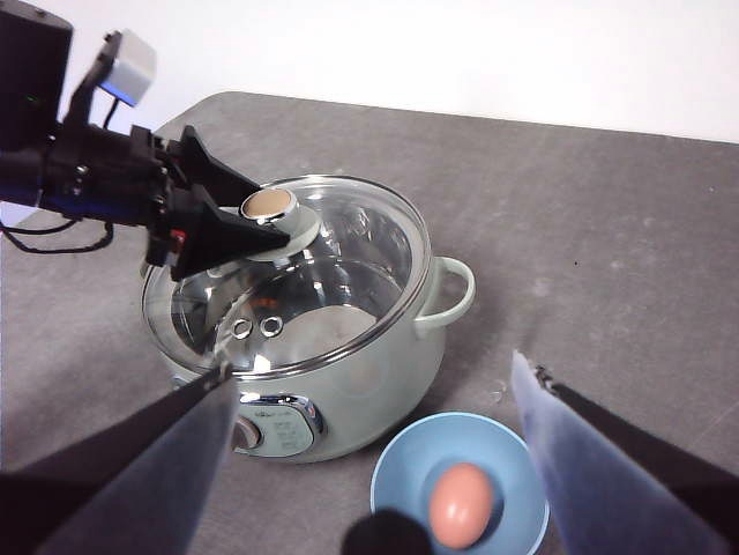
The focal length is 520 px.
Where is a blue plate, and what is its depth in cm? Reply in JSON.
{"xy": [398, 468], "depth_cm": 38.8}
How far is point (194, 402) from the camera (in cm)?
10.3
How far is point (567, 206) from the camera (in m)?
0.632
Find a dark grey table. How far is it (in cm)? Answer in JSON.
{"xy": [602, 231], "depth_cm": 59.1}
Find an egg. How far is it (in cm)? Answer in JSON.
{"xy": [458, 505], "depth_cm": 36.2}
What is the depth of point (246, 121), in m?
0.937
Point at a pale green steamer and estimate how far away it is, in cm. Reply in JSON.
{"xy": [398, 352], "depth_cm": 38.1}
